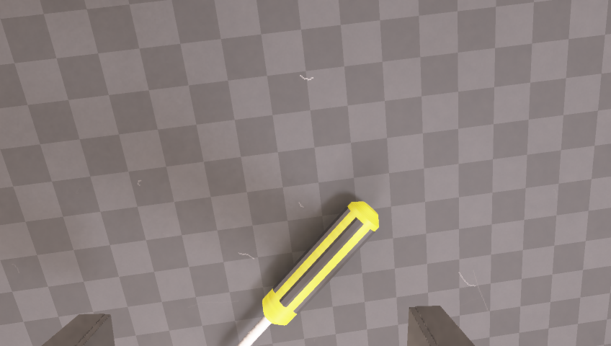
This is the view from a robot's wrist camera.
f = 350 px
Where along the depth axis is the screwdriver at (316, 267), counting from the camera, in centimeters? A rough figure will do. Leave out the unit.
12
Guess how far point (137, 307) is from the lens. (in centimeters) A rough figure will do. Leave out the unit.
14
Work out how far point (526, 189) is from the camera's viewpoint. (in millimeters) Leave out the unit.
135
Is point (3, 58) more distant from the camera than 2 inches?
Yes
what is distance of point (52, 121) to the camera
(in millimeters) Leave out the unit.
117
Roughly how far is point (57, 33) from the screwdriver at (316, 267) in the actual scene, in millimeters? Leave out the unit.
114
